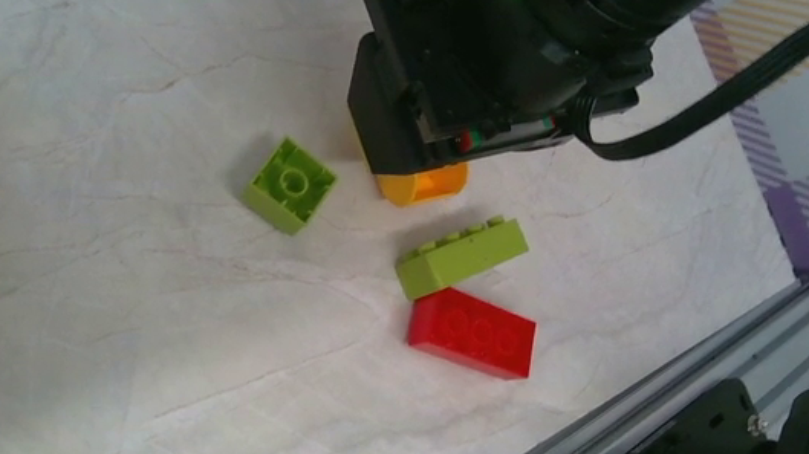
Operator: Using only one horizontal arrow key, which one, right or left, walks a crosshair from the green square brick near (291, 184) onto the long green brick near (461, 256)?
Options: left | right
Robot: right
Operator: To list the green square brick near (291, 184) ahead of the long green brick near (461, 256) when naming things across the image from one edge to the other, which edge, left or right, do you begin at?
Options: left | right
Robot: left
